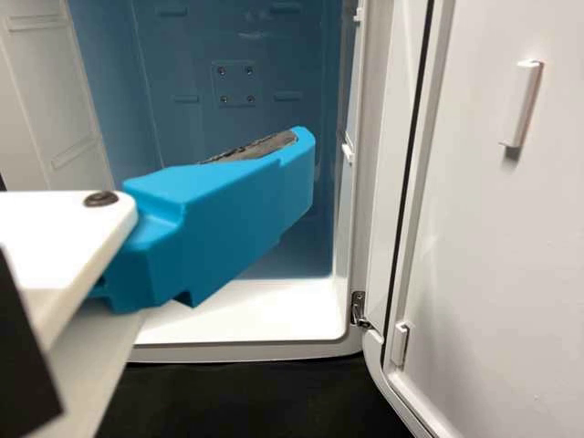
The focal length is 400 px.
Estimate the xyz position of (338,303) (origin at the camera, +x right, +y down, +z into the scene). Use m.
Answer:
(0.046, 0.077, 0.364)

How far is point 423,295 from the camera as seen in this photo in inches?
9.98

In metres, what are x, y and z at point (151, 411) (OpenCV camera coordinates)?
(-0.109, 0.153, 0.320)

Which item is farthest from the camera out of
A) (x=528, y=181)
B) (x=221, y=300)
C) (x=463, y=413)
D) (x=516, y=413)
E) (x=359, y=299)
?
(x=221, y=300)

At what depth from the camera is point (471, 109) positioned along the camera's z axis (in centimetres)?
19.0

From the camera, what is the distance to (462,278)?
0.723ft

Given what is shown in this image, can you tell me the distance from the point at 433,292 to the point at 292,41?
0.302m

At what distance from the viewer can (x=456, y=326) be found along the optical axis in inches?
9.15

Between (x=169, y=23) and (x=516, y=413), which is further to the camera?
(x=169, y=23)

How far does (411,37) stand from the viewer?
0.684ft

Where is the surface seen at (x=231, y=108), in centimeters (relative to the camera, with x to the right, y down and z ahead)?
(-6.4, -12.6, 45.1)

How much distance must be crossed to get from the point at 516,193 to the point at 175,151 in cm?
37.9

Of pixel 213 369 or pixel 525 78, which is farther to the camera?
pixel 213 369

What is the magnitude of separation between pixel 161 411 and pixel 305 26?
1.255 feet

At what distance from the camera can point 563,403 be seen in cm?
18.0

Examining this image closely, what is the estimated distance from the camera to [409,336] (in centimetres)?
27.7

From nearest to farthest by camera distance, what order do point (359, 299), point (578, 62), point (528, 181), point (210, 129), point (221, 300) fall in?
point (578, 62) → point (528, 181) → point (359, 299) → point (221, 300) → point (210, 129)

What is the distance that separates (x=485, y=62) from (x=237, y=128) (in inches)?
12.62

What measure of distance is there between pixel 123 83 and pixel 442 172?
0.323m

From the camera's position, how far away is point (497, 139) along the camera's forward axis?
18.1cm

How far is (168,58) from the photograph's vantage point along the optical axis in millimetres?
421

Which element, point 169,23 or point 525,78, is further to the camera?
point 169,23

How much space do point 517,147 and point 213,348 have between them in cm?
28.1
